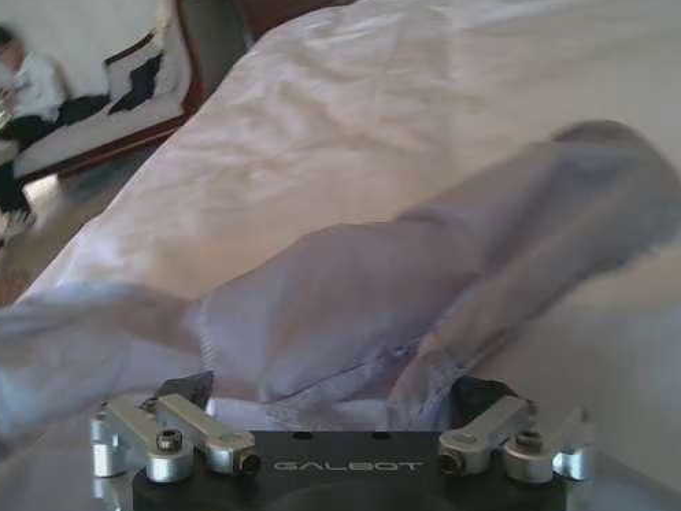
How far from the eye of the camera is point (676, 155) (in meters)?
0.356

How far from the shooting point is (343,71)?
0.833m

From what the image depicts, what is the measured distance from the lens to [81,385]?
0.294 metres

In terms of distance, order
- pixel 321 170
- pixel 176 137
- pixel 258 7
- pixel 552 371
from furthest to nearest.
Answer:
pixel 258 7 > pixel 176 137 > pixel 321 170 > pixel 552 371

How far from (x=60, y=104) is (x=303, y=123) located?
362.0 cm

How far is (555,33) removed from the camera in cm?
61.2

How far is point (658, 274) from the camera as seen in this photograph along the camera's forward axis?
283 mm

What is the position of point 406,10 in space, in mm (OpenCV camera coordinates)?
(124, -469, 1036)

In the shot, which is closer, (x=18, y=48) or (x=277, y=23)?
(x=277, y=23)

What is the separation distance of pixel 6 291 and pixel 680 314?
9.412 ft

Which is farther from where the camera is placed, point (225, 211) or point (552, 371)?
point (225, 211)

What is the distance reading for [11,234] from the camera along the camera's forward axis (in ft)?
10.725

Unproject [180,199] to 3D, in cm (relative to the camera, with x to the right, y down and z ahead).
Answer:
(-18.3, -6.4, 60.1)

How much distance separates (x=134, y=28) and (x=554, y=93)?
3.601 metres

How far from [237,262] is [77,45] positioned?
3848mm

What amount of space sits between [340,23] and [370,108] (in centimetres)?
69.7

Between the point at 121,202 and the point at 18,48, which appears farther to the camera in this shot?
the point at 18,48

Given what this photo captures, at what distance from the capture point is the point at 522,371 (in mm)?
263

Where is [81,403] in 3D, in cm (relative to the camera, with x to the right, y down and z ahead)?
(-14.7, 8.4, 29.4)

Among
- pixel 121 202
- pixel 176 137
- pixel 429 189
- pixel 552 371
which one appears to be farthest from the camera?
pixel 176 137

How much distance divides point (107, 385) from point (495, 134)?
361 mm

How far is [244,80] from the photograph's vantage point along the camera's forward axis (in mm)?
1074

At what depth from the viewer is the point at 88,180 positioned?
12.061 ft
